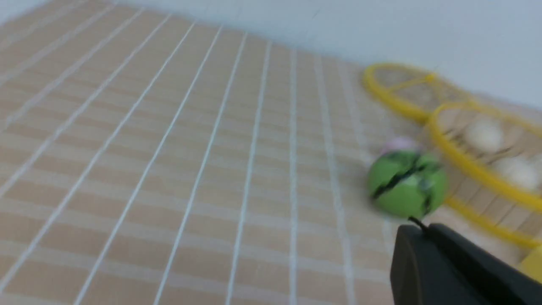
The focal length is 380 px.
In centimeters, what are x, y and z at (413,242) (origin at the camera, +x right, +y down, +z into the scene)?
(3.7, 2.3, 10.2)

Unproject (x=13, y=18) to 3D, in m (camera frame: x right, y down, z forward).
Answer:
(-0.373, -0.200, 0.549)

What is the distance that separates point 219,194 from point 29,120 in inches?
8.22

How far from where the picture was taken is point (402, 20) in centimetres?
71.7

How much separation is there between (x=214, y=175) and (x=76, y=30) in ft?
1.191

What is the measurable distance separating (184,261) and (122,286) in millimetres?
47

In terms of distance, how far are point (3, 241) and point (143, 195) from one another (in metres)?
0.106

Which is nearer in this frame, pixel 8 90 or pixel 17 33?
pixel 8 90

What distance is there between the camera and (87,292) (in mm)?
254

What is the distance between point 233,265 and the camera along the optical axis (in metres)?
0.300

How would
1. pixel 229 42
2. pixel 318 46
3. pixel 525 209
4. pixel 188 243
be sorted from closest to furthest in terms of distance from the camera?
pixel 188 243
pixel 525 209
pixel 229 42
pixel 318 46

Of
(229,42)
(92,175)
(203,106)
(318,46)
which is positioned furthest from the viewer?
(318,46)

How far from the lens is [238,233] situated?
12.93 inches

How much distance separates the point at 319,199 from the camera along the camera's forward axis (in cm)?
39.1

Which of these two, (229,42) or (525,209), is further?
(229,42)

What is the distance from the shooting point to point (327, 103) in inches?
22.81

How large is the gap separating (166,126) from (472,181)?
1.111 feet

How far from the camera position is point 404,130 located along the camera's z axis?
567mm

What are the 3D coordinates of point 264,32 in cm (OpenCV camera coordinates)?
(-1.8, -24.3, 74.8)

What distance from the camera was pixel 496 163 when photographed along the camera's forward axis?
0.456m

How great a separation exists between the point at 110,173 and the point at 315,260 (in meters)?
0.201

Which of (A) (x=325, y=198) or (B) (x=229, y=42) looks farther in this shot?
(B) (x=229, y=42)

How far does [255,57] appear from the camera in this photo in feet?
2.139
